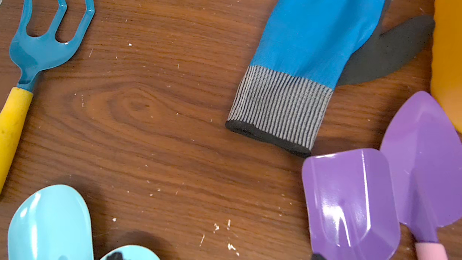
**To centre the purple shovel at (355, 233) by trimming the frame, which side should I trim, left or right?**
left

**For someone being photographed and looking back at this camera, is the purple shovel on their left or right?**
left

